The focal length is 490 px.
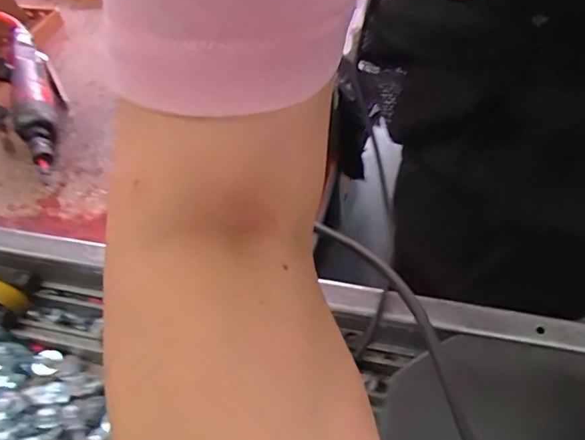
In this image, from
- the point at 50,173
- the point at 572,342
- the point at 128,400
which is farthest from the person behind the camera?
the point at 50,173

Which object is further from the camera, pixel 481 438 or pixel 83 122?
pixel 83 122

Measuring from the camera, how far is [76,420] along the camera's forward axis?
0.390 metres

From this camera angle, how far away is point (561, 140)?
0.345 meters

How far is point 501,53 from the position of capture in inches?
12.65

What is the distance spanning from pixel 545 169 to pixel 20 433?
452mm

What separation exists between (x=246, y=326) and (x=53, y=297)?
0.372m

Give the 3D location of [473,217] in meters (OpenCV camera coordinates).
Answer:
(0.162, -0.002, 0.435)

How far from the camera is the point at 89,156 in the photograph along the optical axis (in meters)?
0.504

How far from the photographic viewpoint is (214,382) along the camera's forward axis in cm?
12.9

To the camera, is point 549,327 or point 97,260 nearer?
point 549,327

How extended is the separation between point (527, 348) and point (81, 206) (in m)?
0.382

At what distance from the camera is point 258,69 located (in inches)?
5.07

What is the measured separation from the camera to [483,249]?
0.461m

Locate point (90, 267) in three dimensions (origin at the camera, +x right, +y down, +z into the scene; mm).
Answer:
(-166, 39, 410)

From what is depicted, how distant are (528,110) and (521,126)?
0.51 inches

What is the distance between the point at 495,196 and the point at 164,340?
13.21 inches

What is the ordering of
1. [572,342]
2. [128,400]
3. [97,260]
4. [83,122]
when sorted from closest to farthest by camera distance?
1. [128,400]
2. [572,342]
3. [97,260]
4. [83,122]

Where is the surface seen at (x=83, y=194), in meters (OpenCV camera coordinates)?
(-0.193, -0.023, 0.461)

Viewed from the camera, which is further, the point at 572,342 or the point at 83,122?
the point at 83,122

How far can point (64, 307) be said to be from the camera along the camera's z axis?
441 mm

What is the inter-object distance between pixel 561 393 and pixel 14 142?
1.782 ft

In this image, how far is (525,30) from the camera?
0.303m
